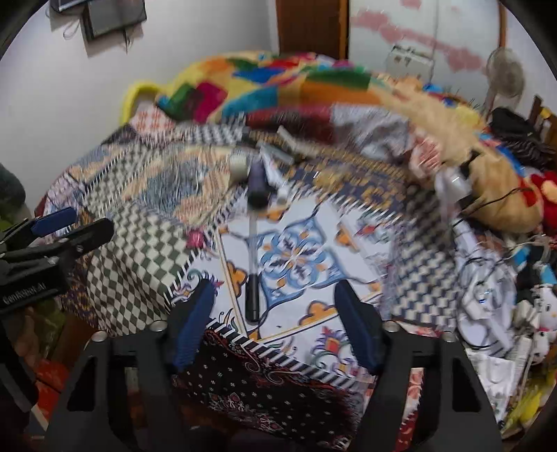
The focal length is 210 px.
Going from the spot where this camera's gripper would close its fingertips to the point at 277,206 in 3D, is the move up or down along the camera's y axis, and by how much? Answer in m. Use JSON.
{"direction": "up", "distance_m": 0.067}

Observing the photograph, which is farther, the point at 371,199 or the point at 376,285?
the point at 371,199

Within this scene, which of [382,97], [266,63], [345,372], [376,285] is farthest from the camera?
[266,63]

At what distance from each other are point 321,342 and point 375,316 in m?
0.115

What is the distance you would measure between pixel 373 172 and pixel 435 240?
16.0 centimetres

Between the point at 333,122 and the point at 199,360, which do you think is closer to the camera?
the point at 199,360

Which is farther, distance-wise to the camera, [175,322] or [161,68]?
[161,68]

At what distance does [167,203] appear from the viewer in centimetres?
29.7

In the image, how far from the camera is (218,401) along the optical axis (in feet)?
0.668

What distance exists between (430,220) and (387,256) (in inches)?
6.80

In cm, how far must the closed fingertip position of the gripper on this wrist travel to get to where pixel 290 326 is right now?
7.9

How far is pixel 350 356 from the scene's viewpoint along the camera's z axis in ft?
0.527

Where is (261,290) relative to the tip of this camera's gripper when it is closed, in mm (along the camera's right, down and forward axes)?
(-11, 25, 80)

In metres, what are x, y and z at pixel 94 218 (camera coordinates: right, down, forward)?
(-0.332, -0.022, 0.302)

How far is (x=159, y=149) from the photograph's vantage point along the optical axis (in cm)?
41.7

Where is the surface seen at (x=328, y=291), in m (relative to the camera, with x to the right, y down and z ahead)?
(0.056, 0.061, 0.202)

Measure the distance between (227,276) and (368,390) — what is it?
19.2 centimetres

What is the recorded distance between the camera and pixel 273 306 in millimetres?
199

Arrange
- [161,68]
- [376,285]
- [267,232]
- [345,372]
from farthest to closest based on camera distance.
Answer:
[161,68] > [267,232] > [376,285] > [345,372]

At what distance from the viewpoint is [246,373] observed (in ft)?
0.606

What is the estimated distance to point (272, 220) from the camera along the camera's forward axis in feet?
0.855

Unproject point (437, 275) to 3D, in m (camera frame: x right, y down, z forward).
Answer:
(0.253, 0.071, 0.251)

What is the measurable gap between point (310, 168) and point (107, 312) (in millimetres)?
406

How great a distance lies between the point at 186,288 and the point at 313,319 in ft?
0.452

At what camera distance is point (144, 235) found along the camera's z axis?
0.863ft

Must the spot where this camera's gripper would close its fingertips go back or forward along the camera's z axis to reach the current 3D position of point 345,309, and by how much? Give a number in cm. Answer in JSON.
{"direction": "back", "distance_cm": 3.7}

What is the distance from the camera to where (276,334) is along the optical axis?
0.182 m
